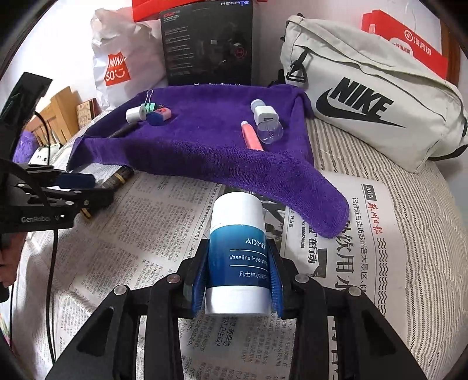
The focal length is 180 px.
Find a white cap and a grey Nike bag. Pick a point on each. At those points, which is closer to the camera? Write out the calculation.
White cap: pixel (237, 207), depth ≈ 10.8 cm
Grey Nike bag: pixel (363, 86), depth ≈ 16.8 cm
Comparison: 10.8 < 16.8
Answer: white cap
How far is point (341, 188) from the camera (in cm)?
15.6
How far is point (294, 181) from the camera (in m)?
0.133
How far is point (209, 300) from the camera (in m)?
0.080
